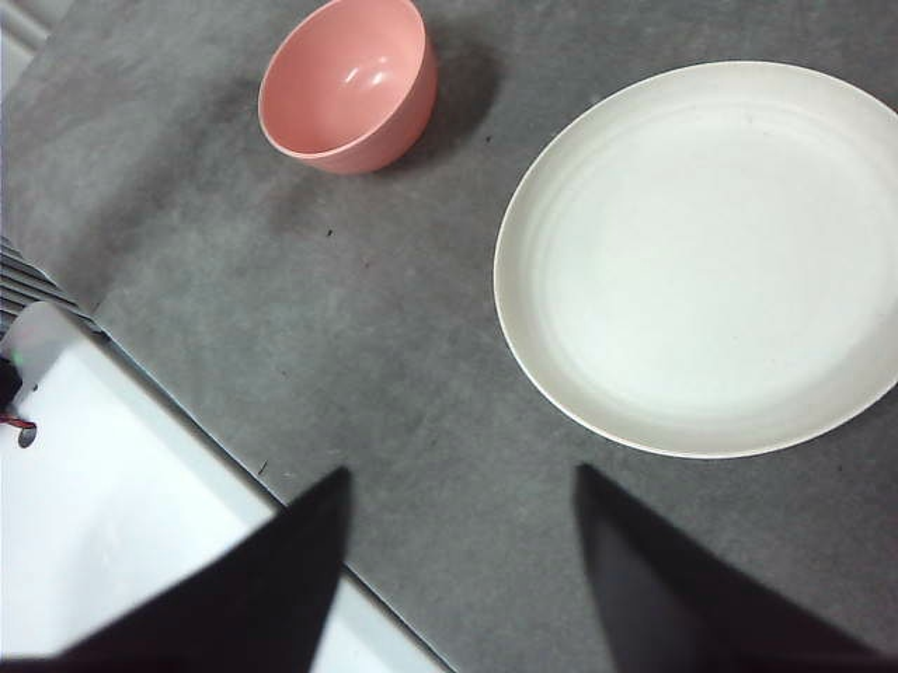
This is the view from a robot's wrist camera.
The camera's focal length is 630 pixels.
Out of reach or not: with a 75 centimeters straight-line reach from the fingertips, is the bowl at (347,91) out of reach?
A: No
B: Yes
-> A
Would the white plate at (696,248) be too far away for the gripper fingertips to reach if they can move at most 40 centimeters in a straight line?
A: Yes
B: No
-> B
